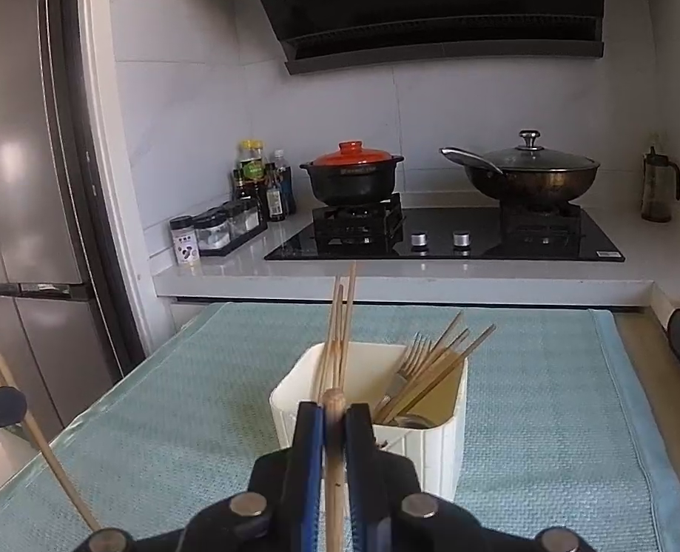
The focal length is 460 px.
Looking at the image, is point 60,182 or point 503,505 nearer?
point 503,505

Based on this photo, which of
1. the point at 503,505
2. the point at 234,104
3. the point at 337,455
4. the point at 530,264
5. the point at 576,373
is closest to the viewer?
the point at 337,455

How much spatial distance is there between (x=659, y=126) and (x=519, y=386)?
0.981 metres

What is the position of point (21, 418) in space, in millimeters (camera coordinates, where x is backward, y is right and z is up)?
(-179, -159, -70)

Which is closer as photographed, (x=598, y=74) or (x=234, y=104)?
(x=598, y=74)

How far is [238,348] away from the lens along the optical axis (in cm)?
74.5

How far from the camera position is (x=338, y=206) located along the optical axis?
109.9 centimetres

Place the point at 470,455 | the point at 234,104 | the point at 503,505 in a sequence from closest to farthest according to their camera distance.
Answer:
the point at 503,505, the point at 470,455, the point at 234,104

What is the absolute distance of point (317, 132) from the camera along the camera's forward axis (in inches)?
53.28

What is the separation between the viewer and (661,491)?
33.4 centimetres

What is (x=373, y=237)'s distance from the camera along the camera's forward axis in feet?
3.421

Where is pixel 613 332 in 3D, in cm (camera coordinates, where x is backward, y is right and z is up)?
(-63.5, 44.0, -8.7)

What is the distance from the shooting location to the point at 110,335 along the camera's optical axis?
1.016m

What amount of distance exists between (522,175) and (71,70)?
3.169ft

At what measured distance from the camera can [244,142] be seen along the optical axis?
1.322m

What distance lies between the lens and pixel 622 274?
704 mm

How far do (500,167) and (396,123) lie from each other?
50.7 cm

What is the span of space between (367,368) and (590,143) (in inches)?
41.46

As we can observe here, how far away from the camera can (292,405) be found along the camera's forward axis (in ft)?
1.310

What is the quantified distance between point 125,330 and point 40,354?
509 mm

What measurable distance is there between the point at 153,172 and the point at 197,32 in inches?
18.17

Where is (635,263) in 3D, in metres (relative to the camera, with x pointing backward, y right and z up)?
(-0.743, 0.568, 0.030)

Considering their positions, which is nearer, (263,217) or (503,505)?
(503,505)
